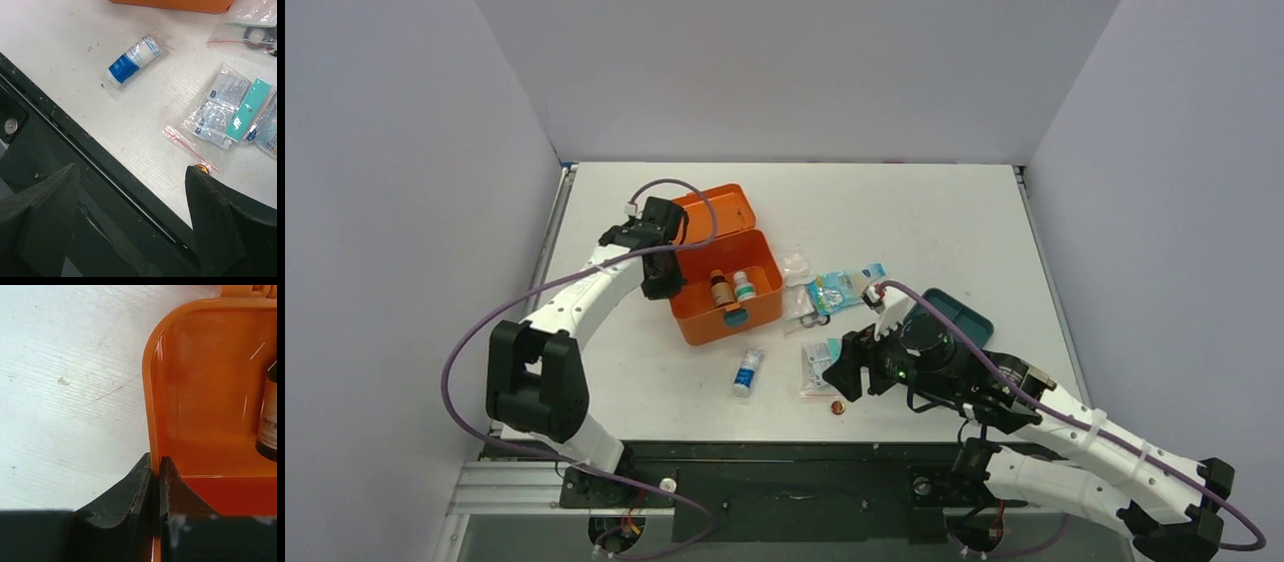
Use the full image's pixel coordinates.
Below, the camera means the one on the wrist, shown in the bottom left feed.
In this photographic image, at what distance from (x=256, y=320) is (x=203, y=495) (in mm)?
139

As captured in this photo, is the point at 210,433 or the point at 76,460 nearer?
the point at 210,433

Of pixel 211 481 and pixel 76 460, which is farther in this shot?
pixel 76 460

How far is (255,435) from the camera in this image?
0.740 ft

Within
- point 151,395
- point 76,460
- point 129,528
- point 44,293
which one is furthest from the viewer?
point 76,460

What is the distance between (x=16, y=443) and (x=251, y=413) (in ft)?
0.663

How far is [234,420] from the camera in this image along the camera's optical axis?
0.222 m

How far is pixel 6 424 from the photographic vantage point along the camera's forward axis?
0.830ft

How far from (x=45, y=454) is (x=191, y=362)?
151mm

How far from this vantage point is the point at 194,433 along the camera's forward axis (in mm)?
230

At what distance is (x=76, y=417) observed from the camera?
0.245 m

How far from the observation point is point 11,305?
215 millimetres

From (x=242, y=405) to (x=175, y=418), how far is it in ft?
0.174

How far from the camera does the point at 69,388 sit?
0.773 ft

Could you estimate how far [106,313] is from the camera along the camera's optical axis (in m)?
0.211

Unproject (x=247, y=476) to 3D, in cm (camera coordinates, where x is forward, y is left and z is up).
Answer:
(24.0, -9.6, -4.7)

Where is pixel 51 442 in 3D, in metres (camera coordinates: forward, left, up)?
(0.256, 0.075, -0.016)
